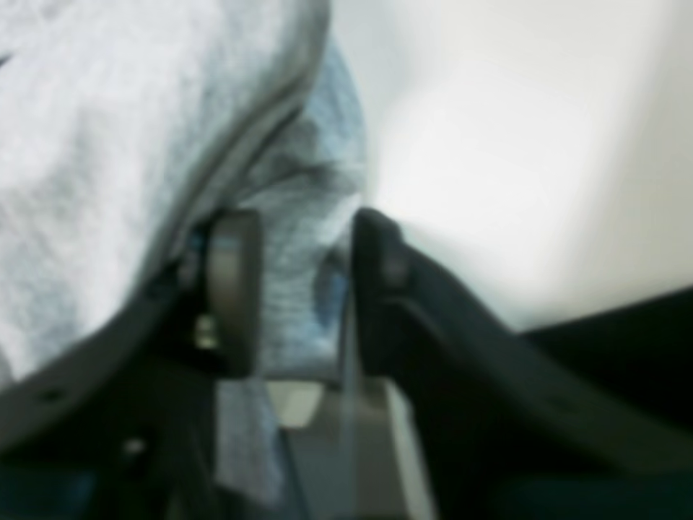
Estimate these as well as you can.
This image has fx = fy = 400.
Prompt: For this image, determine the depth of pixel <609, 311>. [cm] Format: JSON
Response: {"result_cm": 12.1}

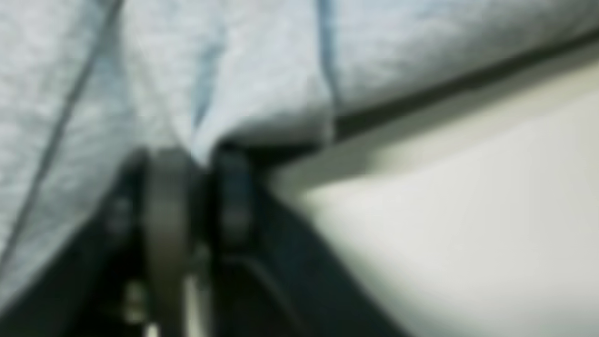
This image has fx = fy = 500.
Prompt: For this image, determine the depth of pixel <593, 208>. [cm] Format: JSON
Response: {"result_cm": 12.9}

